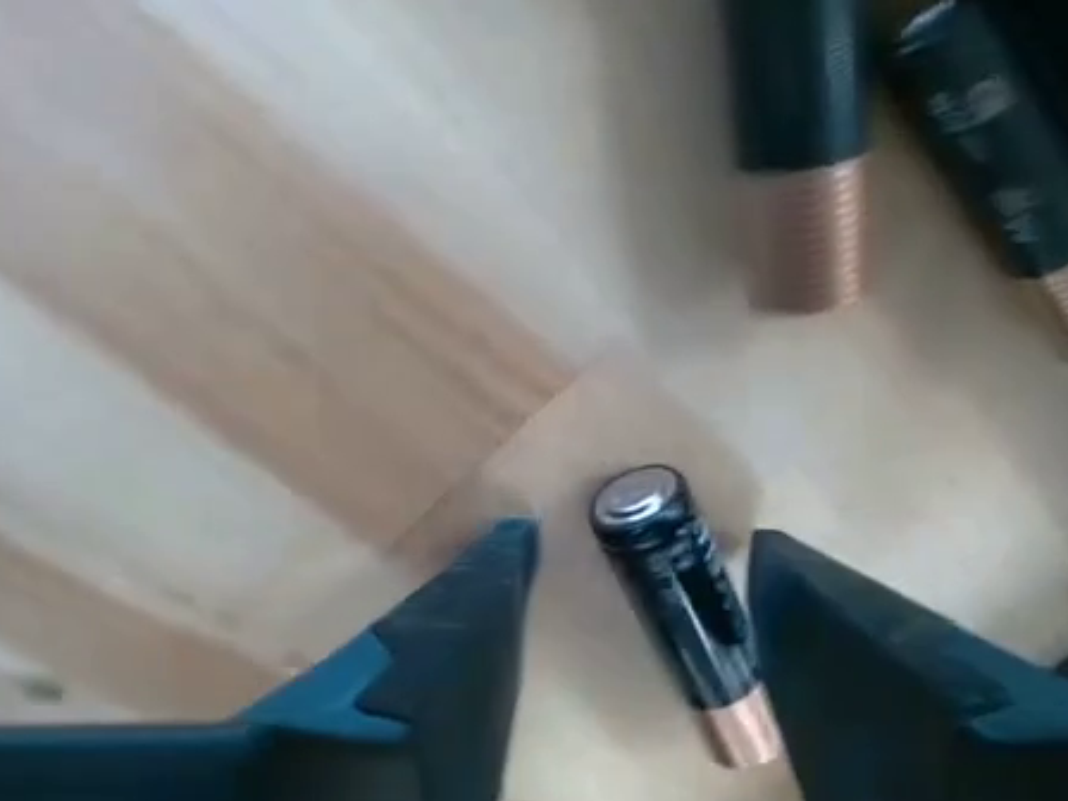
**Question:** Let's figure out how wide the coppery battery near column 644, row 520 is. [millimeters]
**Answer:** It measures about 12 millimeters.

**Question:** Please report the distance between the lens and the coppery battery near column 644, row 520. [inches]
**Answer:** About 3.8 inches.

